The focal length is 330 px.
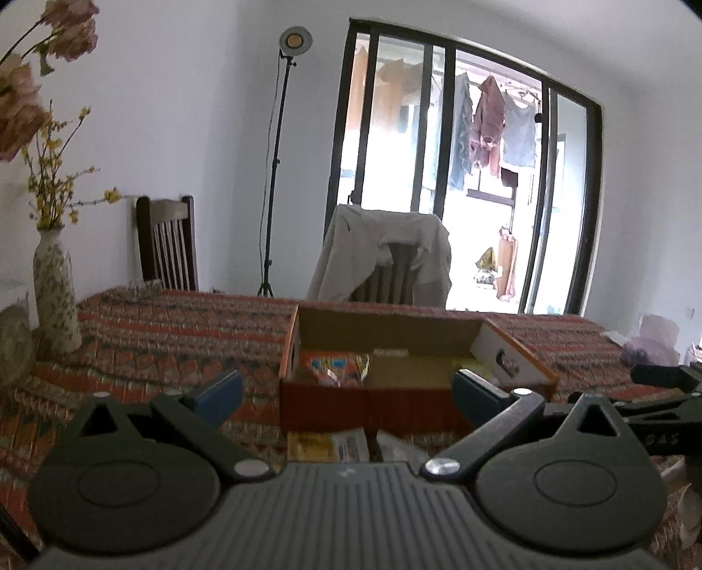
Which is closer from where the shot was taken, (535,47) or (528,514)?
(528,514)

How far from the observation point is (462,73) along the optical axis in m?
2.34

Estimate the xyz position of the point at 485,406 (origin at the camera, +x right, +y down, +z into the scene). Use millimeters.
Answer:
(49, 41, 105)

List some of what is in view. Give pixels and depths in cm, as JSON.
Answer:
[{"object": "cardboard box", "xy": [373, 407], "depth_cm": 31.0}, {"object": "colourful snack packet", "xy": [338, 366], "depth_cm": 41.5}]

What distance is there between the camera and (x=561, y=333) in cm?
72.2

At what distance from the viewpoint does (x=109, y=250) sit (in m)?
0.66

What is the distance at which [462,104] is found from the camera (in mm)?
2421

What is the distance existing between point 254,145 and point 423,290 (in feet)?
4.35

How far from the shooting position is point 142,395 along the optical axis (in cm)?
32.8

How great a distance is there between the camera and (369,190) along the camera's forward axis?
2.16 m

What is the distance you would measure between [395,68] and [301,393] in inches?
99.49

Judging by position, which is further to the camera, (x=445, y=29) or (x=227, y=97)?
(x=445, y=29)

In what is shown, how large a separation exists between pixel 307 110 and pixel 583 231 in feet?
8.11

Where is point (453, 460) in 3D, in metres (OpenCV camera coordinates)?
(0.022, 0.036, 0.062)

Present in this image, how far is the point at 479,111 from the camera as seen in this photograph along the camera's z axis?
100.54 inches

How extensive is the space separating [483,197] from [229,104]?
3228 mm

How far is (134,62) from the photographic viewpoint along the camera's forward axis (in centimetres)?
54.3

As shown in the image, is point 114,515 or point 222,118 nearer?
point 114,515
